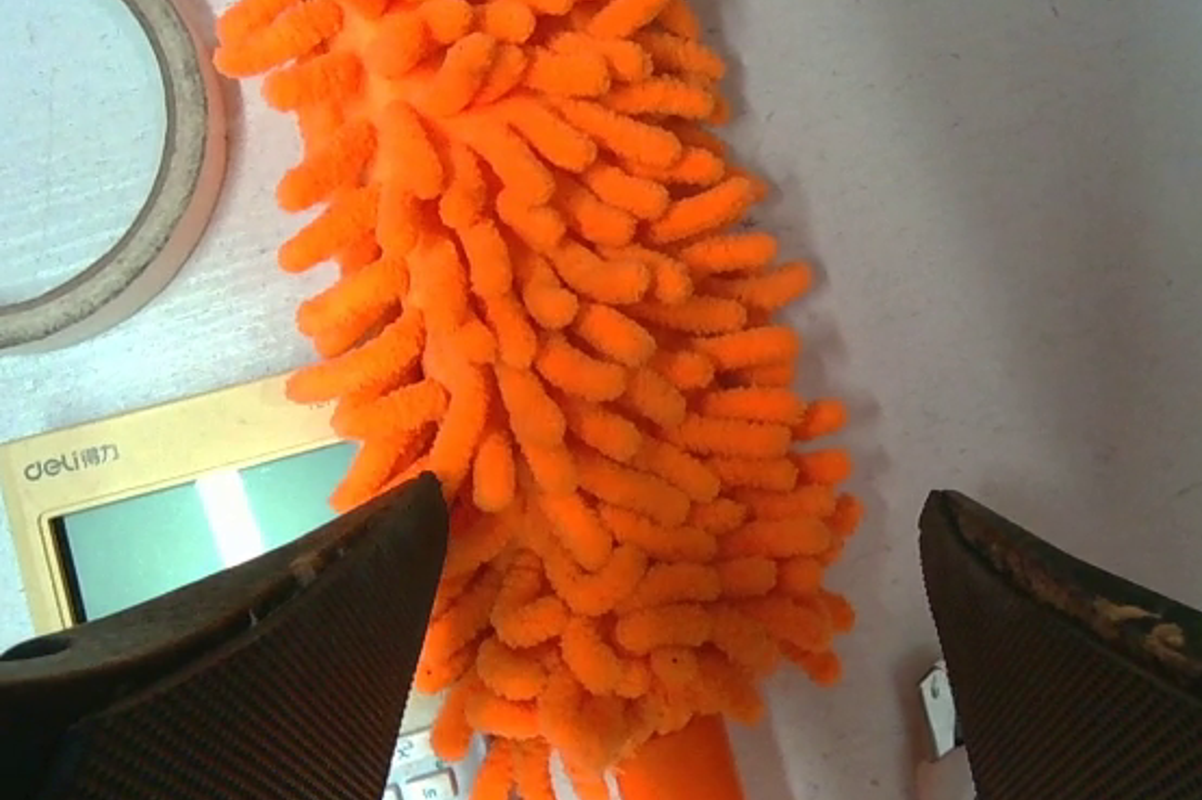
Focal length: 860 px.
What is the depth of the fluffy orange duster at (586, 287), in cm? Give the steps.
Physical span ≈ 9.0 cm
Opposite edges: (292, 387), (754, 231)
Span in pixels = √((754 − 292)² + (387 − 231)²) = 488 px
Depth = focal length × physical span ÷ span in pixels = 860 × 9.0 ÷ 488 = 15.9 cm
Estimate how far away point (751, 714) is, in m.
0.158
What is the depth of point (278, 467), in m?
0.168
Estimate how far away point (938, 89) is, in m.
0.202
